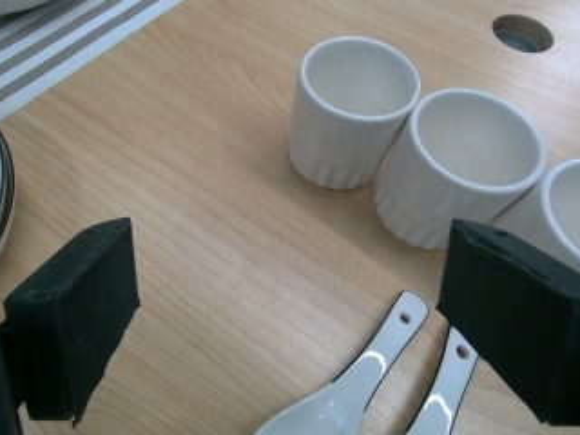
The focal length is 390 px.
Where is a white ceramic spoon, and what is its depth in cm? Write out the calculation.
Position in the image: (457, 372)
Edges: (433, 382), (462, 394)
Apparent span = √((462 − 433)² + (394 − 382)²) = 31 px
Real span ≈ 1.4 cm
Distance from the camera = focal length × real span ÷ apparent span = 390 × 1.4 ÷ 31 = 17.6 cm
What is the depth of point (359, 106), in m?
0.242
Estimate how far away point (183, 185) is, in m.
0.245
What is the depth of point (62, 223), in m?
0.230
